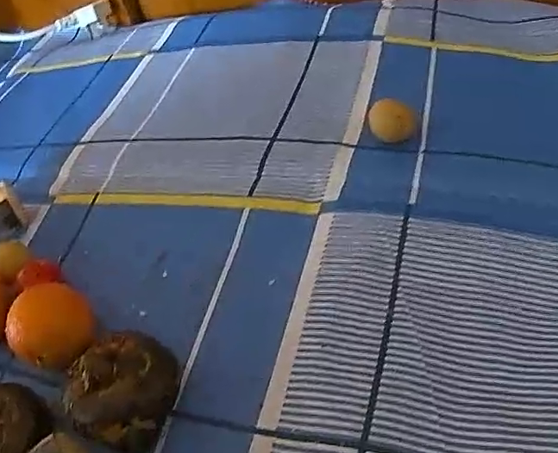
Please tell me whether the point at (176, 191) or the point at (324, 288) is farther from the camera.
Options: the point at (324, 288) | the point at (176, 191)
the point at (176, 191)
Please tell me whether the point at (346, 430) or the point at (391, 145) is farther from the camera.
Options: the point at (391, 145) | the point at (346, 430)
the point at (391, 145)
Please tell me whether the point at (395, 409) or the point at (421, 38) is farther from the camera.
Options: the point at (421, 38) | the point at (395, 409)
the point at (421, 38)
